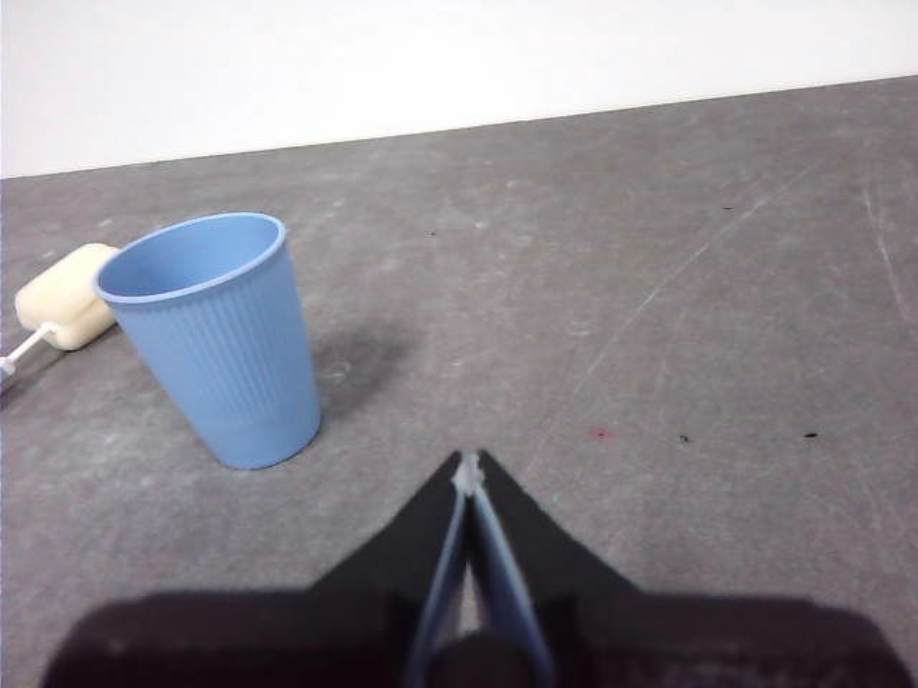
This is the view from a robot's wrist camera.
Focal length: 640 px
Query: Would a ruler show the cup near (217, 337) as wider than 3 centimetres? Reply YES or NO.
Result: YES
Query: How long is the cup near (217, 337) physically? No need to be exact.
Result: 12 centimetres or so.
